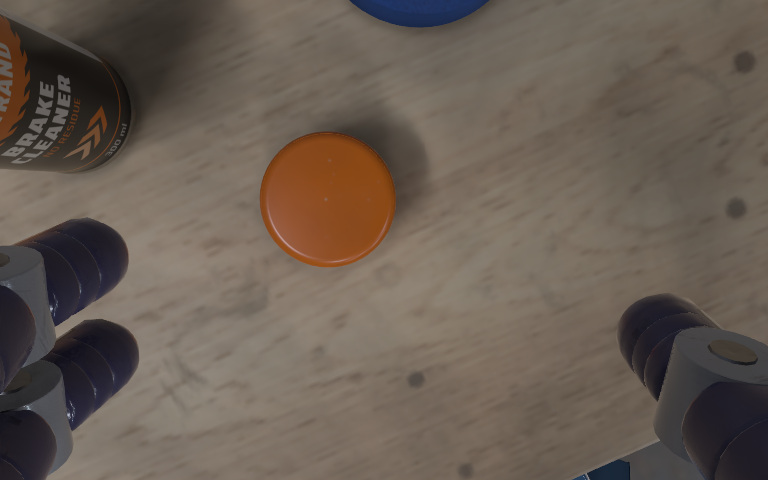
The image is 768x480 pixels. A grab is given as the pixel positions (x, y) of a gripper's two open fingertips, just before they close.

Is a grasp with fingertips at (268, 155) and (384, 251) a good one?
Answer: Yes

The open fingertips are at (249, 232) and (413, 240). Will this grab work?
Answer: Yes

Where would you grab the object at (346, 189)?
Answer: [[304, 117], [356, 277]]

